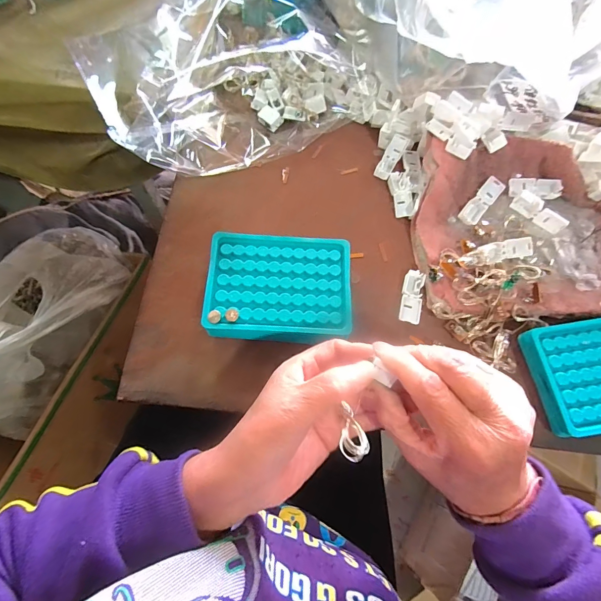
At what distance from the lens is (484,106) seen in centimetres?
38.3

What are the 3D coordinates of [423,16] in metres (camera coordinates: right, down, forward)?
(0.116, -0.271, 0.339)

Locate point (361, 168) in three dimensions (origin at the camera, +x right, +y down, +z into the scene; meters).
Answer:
(0.071, -0.158, 0.422)

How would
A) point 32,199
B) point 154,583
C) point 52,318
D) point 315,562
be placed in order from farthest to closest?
1. point 32,199
2. point 52,318
3. point 315,562
4. point 154,583

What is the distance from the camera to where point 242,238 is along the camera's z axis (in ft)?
1.109

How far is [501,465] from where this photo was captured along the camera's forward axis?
187 millimetres

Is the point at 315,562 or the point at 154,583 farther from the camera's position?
the point at 315,562

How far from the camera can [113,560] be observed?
0.684ft

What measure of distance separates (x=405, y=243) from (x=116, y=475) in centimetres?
33.8

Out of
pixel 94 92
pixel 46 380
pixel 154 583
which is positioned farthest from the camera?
pixel 46 380

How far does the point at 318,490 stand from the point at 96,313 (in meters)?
0.448

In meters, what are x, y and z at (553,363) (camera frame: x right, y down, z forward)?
(0.230, 0.057, 0.328)

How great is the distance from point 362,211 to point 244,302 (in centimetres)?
18.1

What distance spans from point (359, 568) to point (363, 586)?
0.020 meters

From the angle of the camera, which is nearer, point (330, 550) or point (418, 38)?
point (330, 550)

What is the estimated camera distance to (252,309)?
1.035ft

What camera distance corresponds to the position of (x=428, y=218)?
38.3cm

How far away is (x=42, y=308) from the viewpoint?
0.427 m

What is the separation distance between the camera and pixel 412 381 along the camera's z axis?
0.196 metres

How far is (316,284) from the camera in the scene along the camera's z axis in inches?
12.96

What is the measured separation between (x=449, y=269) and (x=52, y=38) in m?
0.546

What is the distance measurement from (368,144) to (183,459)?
396 millimetres

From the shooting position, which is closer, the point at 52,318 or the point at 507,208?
the point at 507,208
